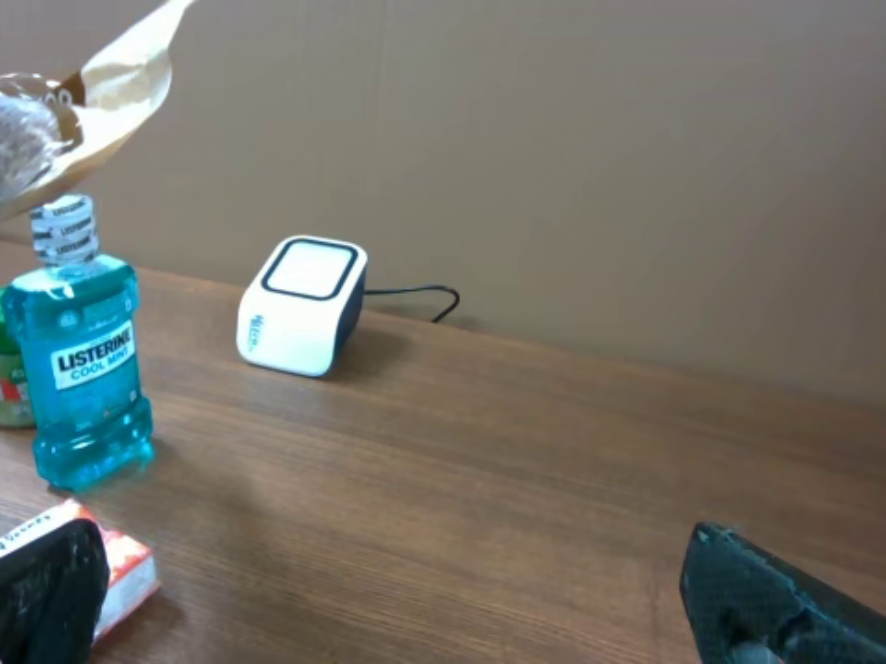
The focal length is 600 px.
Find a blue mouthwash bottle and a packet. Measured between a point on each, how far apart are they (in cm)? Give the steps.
Blue mouthwash bottle: at (71, 303), depth ≈ 32.5 cm
Packet: at (111, 94), depth ≈ 21.0 cm
Offset across the image ≈ 10.3 cm
Depth offset = 32.5 − 21.0 = 11.5 cm
Straight-line distance = √(offset across the image² + depth offset²) = √(10.3² + 11.5²) = 15.4 cm
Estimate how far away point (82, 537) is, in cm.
8.8
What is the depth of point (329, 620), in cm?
30.2
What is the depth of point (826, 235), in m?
0.541
